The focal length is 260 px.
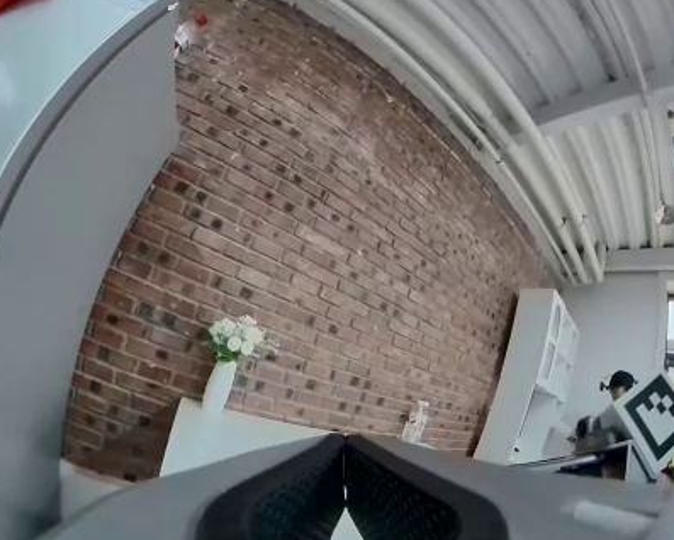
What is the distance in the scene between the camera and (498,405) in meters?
1.382

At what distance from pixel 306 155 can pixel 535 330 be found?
1735 mm

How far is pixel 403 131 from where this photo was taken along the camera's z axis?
4.219ft

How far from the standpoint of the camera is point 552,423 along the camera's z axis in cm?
150.2

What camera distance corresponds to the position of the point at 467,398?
4.588 ft

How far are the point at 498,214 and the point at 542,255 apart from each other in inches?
36.53

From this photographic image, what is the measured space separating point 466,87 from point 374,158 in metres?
0.682

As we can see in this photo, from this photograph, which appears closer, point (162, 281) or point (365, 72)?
point (162, 281)

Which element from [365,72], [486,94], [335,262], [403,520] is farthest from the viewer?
[486,94]

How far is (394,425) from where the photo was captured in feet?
3.631

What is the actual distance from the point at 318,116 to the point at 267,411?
4.009ft

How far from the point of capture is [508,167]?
153.2cm

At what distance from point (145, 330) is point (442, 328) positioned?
52.79 inches

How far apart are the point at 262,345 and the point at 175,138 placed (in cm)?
74.4

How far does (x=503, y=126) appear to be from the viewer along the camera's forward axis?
127.9 cm

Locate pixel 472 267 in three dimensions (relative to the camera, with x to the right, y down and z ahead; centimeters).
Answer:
(83.4, -3.3, 147.1)

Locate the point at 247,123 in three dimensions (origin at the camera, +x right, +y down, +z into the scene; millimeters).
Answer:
(-339, -566, 909)

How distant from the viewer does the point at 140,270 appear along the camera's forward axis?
0.706 metres

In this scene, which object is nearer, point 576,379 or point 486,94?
point 486,94

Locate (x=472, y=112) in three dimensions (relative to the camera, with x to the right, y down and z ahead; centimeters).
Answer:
(77.9, -95.1, 131.8)

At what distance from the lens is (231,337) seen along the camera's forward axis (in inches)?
26.38

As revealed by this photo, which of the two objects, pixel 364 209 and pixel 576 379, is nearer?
pixel 364 209

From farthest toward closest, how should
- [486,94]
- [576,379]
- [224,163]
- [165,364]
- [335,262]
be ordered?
[576,379]
[486,94]
[335,262]
[224,163]
[165,364]
